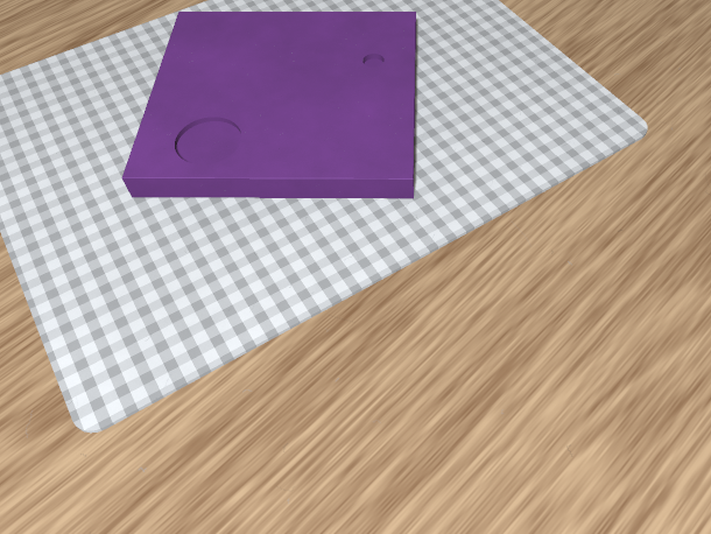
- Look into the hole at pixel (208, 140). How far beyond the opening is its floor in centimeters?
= 0.4
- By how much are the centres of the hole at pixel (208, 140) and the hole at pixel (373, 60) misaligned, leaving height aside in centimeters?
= 14.7
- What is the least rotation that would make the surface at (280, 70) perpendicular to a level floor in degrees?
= 90
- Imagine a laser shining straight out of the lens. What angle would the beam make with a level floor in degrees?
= 55
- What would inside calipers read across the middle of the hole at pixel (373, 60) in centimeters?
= 1.7
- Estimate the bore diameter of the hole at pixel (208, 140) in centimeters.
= 4.8
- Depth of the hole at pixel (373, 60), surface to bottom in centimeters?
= 0.5
